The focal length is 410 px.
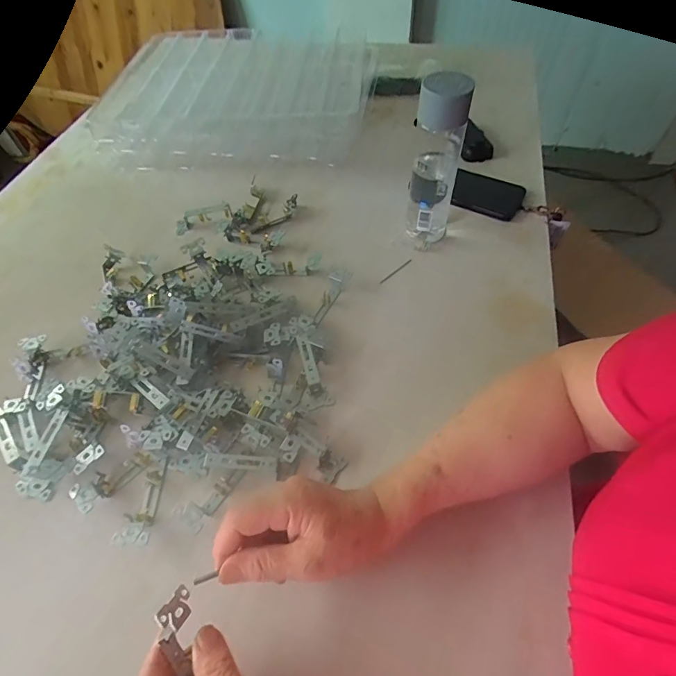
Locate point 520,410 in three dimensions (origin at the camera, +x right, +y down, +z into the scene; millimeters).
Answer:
(155, 62, 348)

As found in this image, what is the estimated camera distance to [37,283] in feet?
1.987

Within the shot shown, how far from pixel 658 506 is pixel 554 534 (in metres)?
0.169

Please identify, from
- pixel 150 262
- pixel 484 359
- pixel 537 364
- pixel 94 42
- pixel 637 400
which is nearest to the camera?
pixel 637 400

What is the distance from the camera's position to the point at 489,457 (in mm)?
349

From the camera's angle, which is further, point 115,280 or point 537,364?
point 115,280

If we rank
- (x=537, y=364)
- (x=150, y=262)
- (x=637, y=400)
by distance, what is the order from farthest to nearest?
(x=150, y=262) → (x=537, y=364) → (x=637, y=400)

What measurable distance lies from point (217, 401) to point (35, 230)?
0.467 metres

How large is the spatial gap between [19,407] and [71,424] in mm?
60

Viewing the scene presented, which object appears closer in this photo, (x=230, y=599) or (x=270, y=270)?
(x=230, y=599)

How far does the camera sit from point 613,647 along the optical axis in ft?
0.717

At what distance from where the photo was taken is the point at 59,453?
426 millimetres

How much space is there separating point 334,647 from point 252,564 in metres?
0.101

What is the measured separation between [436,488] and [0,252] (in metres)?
0.706

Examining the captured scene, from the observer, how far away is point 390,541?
0.325 metres

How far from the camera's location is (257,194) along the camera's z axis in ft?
2.127

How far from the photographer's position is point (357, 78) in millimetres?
682

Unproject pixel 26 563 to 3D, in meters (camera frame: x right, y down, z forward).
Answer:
(-0.295, 0.213, 0.385)

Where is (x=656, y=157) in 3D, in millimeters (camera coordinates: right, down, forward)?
(1499, -852, 1924)

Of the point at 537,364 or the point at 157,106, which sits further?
the point at 157,106

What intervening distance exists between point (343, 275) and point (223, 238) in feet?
0.671

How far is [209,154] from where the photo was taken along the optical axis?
69.0 cm

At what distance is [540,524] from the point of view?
372 millimetres
